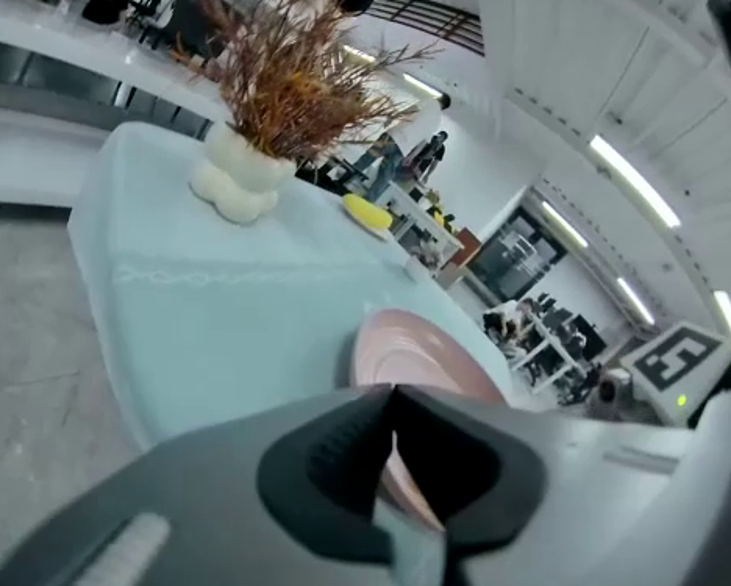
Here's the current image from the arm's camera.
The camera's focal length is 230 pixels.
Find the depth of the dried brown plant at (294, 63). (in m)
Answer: About 0.12 m.
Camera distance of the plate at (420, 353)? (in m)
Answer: About 0.29 m from the camera.
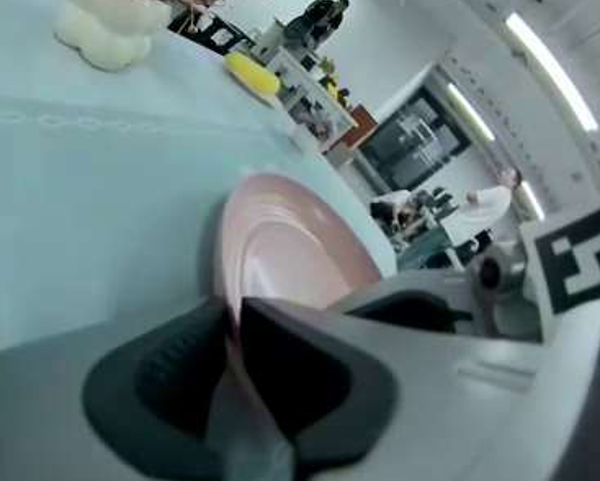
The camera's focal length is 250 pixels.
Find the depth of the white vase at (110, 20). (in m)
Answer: About 0.11 m.
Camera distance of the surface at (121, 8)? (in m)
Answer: About 0.10 m from the camera.
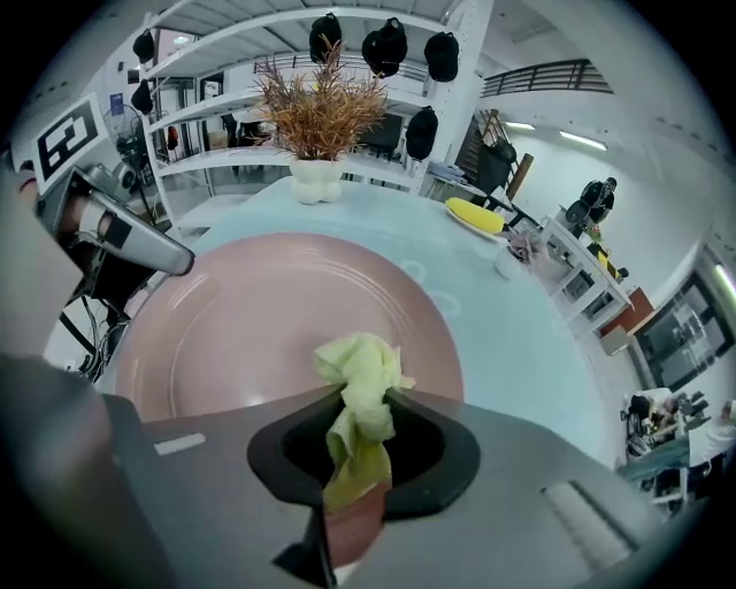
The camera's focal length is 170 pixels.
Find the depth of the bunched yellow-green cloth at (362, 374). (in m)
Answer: About 0.10 m.
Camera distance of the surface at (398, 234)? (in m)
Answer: About 0.28 m from the camera.
